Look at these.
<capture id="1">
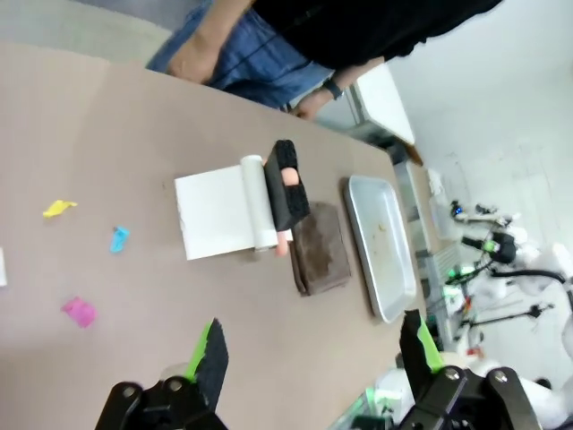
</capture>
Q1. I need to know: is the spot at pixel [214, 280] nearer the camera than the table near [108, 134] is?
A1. No.

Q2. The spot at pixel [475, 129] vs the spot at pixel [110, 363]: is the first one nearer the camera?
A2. No.

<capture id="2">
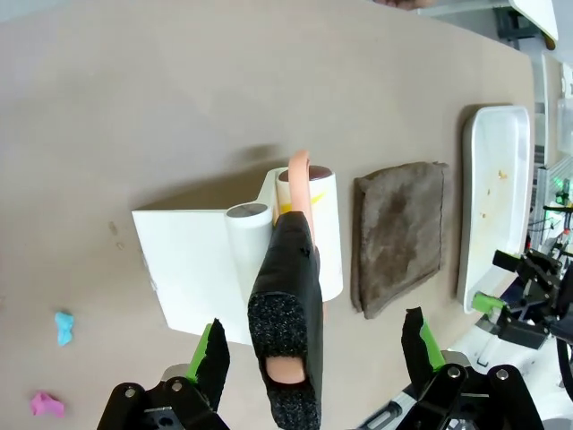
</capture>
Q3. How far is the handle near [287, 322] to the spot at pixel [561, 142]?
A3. Approx. 2.051 metres.

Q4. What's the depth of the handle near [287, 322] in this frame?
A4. Approx. 0.111 metres.

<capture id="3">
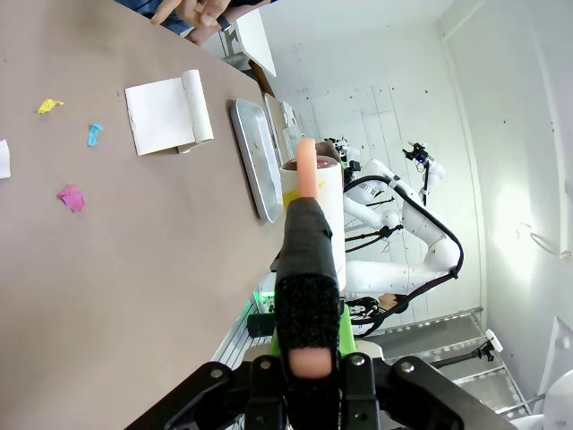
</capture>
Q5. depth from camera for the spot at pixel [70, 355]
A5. Approx. 0.240 metres.

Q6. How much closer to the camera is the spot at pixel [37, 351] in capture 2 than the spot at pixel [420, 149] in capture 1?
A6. 3.403 metres.

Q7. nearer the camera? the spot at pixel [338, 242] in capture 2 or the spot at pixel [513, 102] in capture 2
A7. The spot at pixel [338, 242] in capture 2.

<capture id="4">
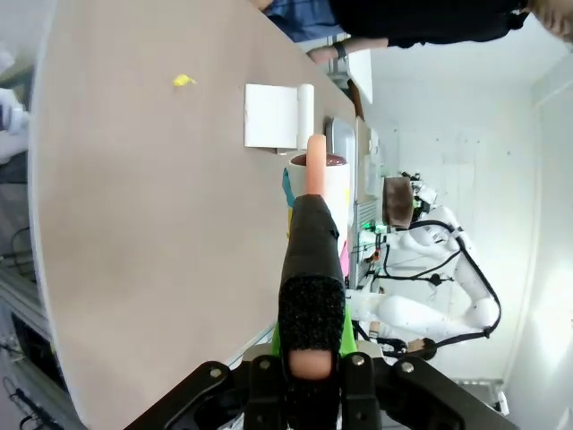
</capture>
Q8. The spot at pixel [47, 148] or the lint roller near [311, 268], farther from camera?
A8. The spot at pixel [47, 148].

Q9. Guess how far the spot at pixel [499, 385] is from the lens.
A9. Approx. 3.255 metres.

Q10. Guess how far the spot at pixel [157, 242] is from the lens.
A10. Approx. 0.345 metres.

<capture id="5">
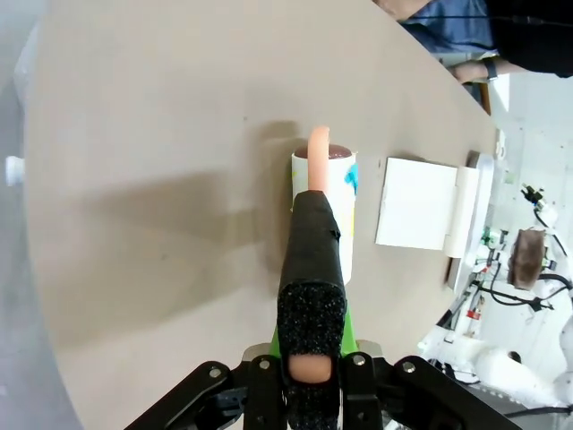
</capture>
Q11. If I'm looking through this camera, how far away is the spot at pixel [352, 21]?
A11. Approx. 0.255 metres.

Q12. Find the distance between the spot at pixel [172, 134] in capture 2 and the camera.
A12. Approx. 0.220 metres.

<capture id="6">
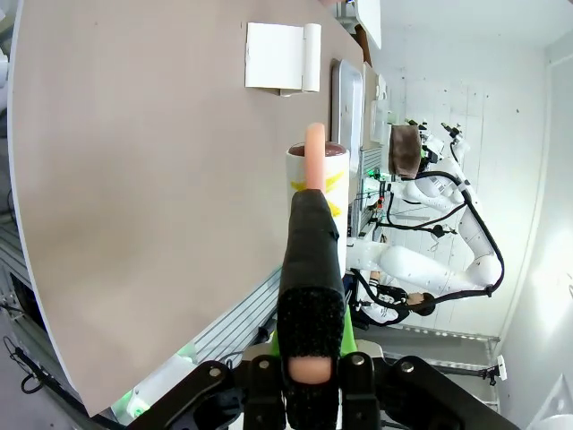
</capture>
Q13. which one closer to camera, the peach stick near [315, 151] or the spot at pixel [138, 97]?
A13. The peach stick near [315, 151].

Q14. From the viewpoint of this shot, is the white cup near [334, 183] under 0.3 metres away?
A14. Yes.

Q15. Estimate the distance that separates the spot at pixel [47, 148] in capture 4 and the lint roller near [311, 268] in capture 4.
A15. Approx. 0.247 metres.

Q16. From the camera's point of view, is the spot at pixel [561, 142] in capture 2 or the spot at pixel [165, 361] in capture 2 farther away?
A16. The spot at pixel [561, 142] in capture 2.

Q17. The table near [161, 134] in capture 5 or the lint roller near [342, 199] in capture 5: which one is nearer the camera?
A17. The table.

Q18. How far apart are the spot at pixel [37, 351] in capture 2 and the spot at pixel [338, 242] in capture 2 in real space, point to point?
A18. Approx. 0.265 metres.

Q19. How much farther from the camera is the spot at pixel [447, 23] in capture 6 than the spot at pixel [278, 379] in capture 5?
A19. 2.796 metres.

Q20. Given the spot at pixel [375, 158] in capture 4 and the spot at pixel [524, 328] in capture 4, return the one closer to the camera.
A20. The spot at pixel [375, 158] in capture 4.

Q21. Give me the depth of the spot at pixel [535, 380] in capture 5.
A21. Approx. 0.730 metres.

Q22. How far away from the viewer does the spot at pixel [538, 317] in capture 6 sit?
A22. Approx. 2.664 metres.

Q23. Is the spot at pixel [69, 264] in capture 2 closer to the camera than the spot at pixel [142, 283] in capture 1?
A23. Yes.

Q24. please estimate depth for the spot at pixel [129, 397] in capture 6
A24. Approx. 0.460 metres.

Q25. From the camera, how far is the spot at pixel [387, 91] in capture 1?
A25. Approx. 1.395 metres.

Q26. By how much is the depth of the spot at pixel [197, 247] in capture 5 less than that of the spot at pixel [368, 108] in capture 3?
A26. 3.430 metres.

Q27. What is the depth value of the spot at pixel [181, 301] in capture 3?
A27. Approx. 0.454 metres.

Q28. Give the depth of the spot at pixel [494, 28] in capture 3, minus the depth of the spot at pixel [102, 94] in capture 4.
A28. 1.888 metres.

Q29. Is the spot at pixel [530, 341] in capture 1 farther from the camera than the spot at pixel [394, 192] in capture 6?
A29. Yes.

